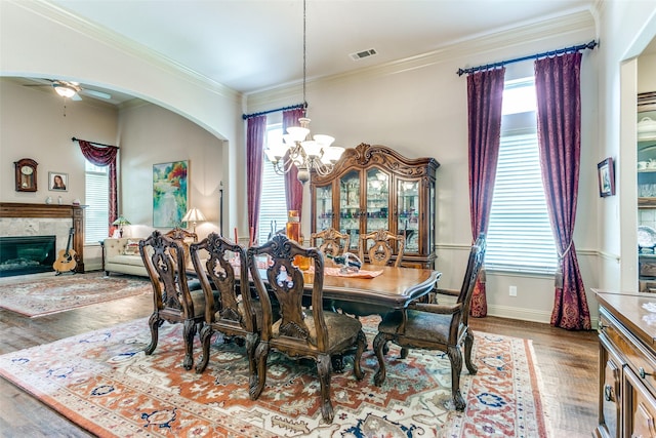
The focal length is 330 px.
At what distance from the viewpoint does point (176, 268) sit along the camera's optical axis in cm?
265

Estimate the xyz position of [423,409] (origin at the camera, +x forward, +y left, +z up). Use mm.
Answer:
(2068, -601, -1196)

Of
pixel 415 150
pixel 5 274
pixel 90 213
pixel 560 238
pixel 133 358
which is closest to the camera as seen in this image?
pixel 133 358

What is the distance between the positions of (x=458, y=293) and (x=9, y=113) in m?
8.48

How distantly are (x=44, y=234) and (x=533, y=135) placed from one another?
8.76m

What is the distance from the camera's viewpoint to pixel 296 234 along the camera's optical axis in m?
2.89

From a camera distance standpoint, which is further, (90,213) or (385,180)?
(90,213)

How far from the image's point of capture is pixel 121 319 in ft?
13.1

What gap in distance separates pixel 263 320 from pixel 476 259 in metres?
1.45

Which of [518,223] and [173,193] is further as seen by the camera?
[173,193]

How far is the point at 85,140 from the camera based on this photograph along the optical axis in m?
7.50

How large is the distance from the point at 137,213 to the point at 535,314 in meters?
8.15

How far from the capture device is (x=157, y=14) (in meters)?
3.54

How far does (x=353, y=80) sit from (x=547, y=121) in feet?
8.60

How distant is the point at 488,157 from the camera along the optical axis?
393cm

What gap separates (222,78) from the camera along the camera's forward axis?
518cm

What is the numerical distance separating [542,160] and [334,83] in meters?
3.04

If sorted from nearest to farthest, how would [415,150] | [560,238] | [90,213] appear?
[560,238] < [415,150] < [90,213]

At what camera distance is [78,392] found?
7.57 feet

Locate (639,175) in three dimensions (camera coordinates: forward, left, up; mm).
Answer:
(3350, -3161, 437)

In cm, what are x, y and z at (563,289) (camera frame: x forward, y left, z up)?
(355, -253, -76)

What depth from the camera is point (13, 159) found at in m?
6.38
